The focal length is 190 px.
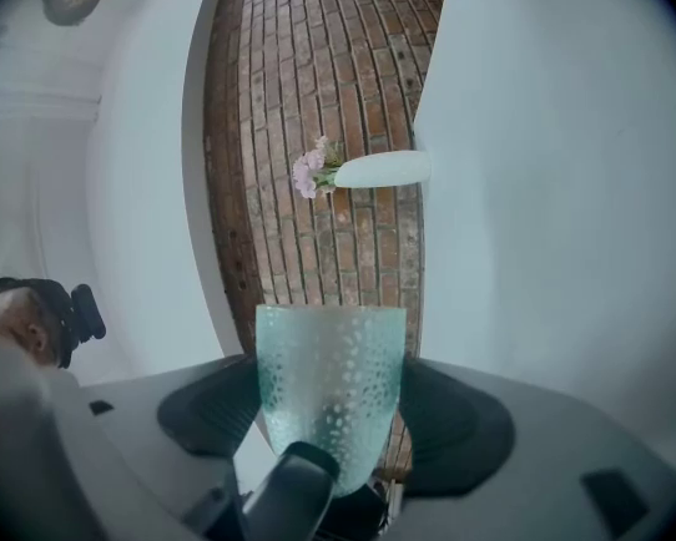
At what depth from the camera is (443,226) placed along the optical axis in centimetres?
30.7

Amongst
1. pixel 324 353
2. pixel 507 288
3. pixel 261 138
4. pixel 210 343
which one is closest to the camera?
pixel 324 353

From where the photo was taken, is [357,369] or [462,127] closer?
[357,369]

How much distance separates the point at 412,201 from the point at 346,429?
49.0 cm

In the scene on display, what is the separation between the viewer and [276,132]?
47.7cm

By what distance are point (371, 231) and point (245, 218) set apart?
1.357 feet

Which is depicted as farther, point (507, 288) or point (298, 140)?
point (298, 140)

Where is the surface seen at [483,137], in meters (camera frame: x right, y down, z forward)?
(0.144, -0.131, 0.135)

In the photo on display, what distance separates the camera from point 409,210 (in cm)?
45.5

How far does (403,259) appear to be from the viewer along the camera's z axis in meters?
0.493

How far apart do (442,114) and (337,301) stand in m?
0.516

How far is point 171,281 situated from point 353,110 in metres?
0.822

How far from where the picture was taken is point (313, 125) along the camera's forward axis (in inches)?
17.63

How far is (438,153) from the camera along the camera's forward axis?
0.271 metres

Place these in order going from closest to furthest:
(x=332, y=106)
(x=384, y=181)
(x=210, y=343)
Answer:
(x=384, y=181) → (x=332, y=106) → (x=210, y=343)

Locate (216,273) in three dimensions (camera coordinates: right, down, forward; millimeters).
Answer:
(-427, 12, 593)

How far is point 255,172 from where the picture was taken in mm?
528

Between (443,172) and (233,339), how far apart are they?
81.4cm

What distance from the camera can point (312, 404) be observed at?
0.070m

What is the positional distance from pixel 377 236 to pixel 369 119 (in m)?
0.317

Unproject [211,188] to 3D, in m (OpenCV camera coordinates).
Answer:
(-0.463, -0.299, 0.579)

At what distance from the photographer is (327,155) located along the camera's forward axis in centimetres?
36.3

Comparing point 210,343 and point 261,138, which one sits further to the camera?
point 210,343
